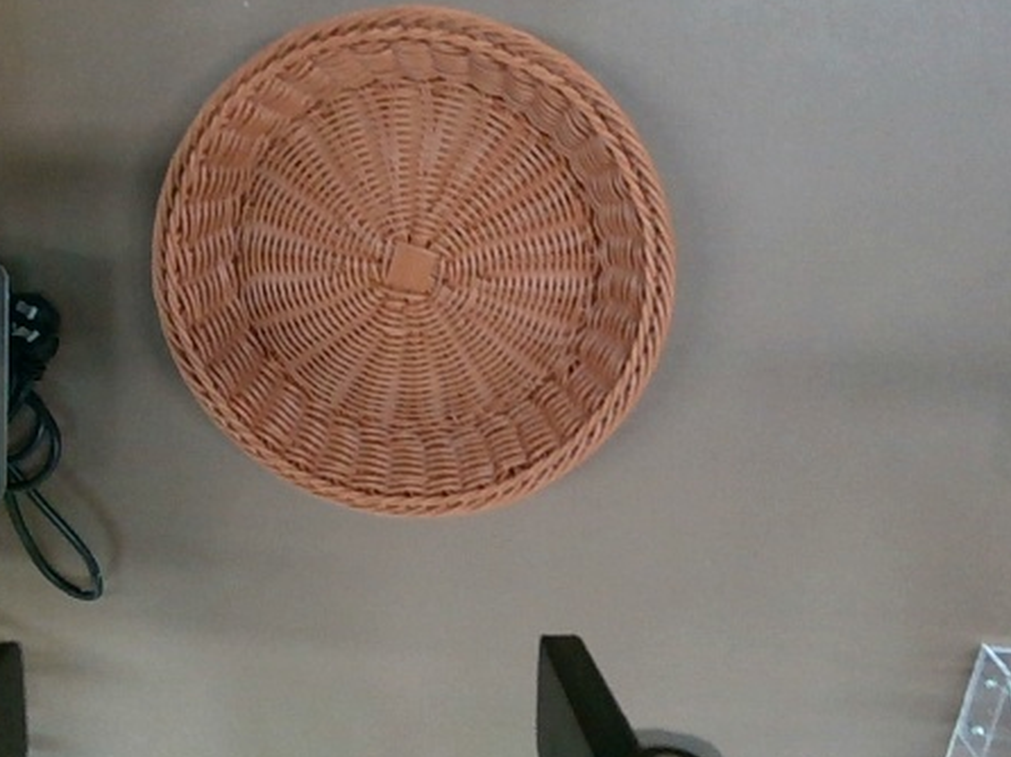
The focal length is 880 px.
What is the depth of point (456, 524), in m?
0.601
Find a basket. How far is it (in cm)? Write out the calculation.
Position in the image: (415, 245)
Edge pixels: (153, 261), (672, 261)
Apparent span = 672 - 153 = 519 px
Real span: about 28.8 cm
Distance = focal length * real span / apparent span = 880 * 28.8 / 519 = 48.8 cm
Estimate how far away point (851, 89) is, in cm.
48.9
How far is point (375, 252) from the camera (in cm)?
52.9
